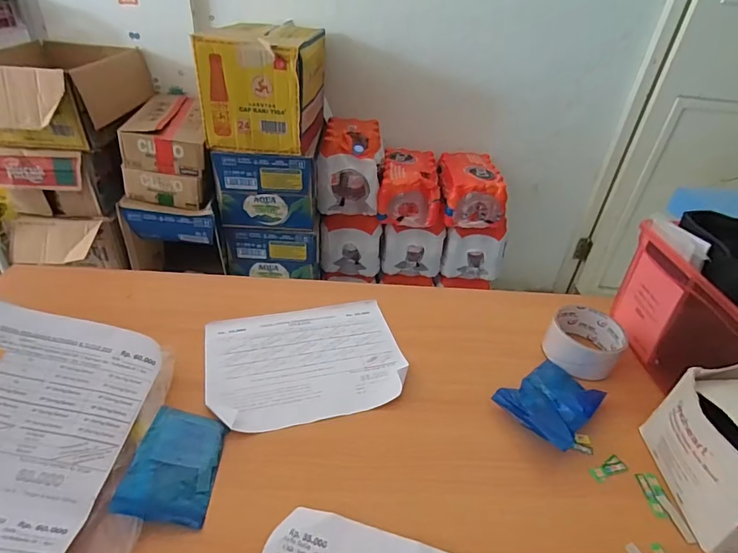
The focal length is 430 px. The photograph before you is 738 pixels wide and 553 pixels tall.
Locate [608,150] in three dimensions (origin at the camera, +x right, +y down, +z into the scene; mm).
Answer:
(901, -474, 1613)

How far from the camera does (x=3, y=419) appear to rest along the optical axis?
346mm

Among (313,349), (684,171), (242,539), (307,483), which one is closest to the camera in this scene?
(242,539)

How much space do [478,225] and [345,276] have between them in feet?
1.555

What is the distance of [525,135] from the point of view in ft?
5.428

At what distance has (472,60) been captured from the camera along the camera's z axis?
1568mm

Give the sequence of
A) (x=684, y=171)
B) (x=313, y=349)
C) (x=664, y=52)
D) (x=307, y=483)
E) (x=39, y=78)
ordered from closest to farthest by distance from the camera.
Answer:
(x=307, y=483)
(x=313, y=349)
(x=39, y=78)
(x=664, y=52)
(x=684, y=171)

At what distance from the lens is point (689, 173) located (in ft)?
5.132

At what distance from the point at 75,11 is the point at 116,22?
0.437 feet

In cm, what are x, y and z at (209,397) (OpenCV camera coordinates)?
(-16.0, 12.1, 43.0)

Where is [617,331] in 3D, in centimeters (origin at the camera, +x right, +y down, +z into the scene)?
(29.4, 6.5, 50.9)

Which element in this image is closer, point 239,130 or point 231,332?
point 231,332

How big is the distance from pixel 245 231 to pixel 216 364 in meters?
0.892

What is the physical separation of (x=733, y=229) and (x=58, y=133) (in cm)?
143.8

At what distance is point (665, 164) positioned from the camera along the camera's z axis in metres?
1.622

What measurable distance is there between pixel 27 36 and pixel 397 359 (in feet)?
5.561

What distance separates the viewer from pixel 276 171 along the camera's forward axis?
1.201 meters

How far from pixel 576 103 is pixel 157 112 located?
56.00 inches

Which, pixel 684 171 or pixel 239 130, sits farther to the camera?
pixel 684 171

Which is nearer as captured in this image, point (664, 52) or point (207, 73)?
point (207, 73)

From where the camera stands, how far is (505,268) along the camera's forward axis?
1.882 m

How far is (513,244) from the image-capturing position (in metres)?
1.830

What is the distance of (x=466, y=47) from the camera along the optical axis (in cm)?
155.7
